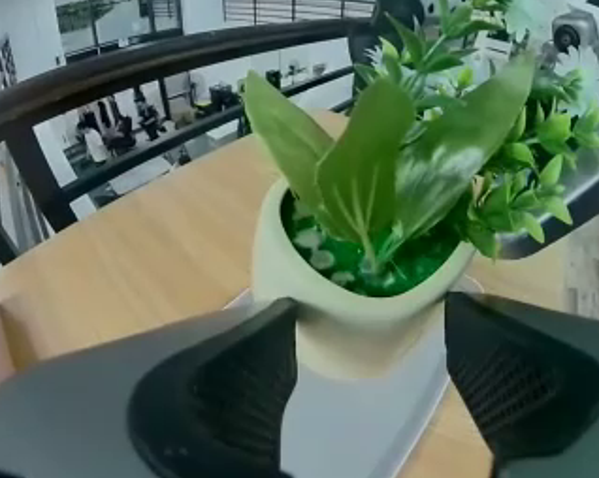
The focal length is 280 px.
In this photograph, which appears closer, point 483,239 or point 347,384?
point 483,239

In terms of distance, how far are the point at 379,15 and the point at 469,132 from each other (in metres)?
1.127

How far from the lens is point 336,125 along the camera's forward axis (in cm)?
79.3

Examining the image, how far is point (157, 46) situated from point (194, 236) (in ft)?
1.414

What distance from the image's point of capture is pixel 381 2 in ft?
2.583

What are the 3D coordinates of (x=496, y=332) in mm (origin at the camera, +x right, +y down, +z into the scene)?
(48, 27, 63)

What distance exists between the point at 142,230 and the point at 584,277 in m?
2.051

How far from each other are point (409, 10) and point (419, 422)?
131.4cm

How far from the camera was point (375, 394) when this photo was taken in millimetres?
317

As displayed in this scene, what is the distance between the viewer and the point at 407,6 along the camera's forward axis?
0.843m

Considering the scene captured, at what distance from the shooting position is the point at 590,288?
1.138m

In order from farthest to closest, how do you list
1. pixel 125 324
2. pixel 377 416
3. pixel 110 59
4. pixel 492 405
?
1. pixel 110 59
2. pixel 125 324
3. pixel 377 416
4. pixel 492 405

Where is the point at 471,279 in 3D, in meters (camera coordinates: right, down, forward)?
(0.252, 0.073, 0.386)

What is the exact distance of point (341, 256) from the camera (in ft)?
0.311

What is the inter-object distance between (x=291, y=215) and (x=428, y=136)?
0.053 m

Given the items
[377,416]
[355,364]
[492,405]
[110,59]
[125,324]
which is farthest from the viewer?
[110,59]

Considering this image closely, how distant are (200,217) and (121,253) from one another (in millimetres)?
152

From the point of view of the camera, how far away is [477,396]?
0.075 meters

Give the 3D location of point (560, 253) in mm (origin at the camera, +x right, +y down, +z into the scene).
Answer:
(487, 59, 415)

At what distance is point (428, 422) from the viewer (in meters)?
0.293

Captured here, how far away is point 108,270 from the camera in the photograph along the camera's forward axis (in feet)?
1.515

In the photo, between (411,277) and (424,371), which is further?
(424,371)

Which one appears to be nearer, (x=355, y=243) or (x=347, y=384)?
(x=355, y=243)
